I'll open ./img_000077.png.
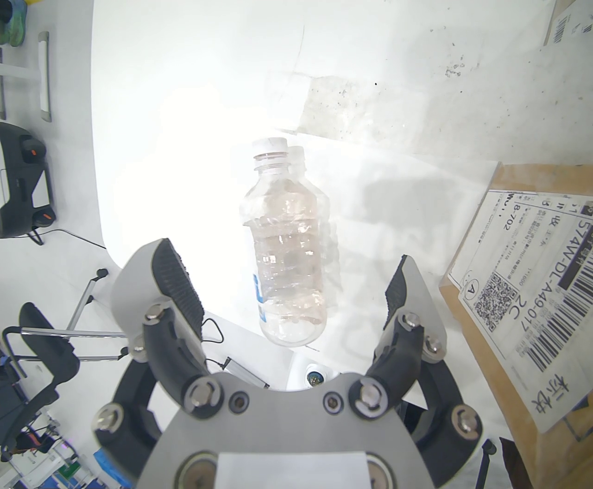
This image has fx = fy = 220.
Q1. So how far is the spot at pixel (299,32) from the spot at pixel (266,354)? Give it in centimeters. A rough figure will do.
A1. They're about 124 cm apart.

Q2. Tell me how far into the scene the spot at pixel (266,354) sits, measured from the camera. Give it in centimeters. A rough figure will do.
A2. Maybe 115 cm.

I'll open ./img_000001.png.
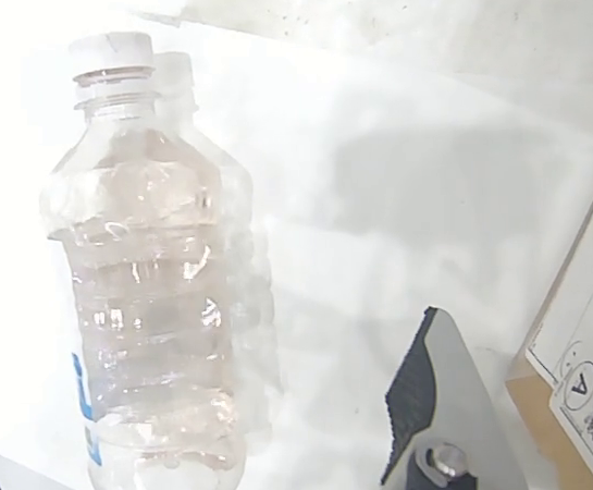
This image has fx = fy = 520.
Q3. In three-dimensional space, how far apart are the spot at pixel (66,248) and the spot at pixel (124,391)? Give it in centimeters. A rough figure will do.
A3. Looks like 5 cm.

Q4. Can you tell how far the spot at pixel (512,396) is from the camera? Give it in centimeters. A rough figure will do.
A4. It's 21 cm away.

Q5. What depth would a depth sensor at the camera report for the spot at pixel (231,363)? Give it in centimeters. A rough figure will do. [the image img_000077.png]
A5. The camera is 124 cm from the spot at pixel (231,363).

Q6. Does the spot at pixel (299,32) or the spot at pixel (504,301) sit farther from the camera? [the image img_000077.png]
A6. The spot at pixel (299,32) lies farther out.

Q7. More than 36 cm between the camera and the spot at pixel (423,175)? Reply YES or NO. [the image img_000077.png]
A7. NO

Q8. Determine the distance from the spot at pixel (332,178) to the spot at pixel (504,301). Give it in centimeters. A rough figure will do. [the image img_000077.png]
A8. It's about 15 cm.

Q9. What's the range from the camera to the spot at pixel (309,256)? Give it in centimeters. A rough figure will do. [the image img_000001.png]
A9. About 22 cm from the camera.

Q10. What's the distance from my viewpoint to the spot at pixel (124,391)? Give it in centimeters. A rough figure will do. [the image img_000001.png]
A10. That's 17 cm.

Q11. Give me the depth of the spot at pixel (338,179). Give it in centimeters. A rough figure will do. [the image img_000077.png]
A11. 20 cm, roughly.

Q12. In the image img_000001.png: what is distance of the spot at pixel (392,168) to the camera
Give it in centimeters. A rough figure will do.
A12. I'd estimate 21 cm.

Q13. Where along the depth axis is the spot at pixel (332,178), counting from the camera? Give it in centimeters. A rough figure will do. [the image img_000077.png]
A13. It's roughly 20 cm from the lens.

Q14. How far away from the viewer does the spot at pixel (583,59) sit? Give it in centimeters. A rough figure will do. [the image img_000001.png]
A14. Depth: 20 cm.

